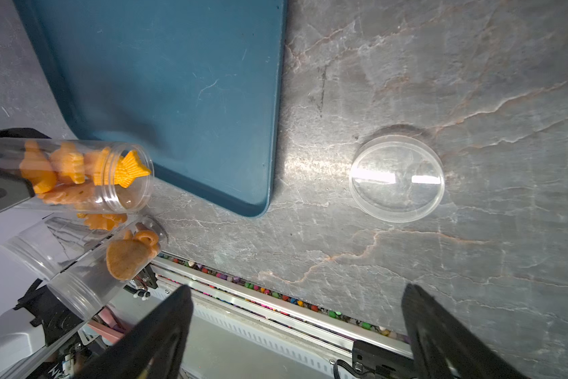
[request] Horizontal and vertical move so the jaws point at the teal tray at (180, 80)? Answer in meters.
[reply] left: 0.110, up: 0.064
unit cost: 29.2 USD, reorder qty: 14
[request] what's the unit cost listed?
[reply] The unit cost is 29.2 USD.
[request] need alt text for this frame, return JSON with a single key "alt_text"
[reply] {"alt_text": "Wrist camera view of a grey marbled surface with a blue-teal tray, a round clear container and clear cylinders holding orange items"}
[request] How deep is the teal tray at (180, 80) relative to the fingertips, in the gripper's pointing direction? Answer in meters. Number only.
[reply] 0.160
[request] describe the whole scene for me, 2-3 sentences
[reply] A grey, marble-patterned surface holds a blue-teal tray and a round clear container. At the left are transparent cylinders, some with orange and tan pieces inside. Dark gripper fingers show at the bottom, with a pale rail and a strip of small multicoloured bits behind them.
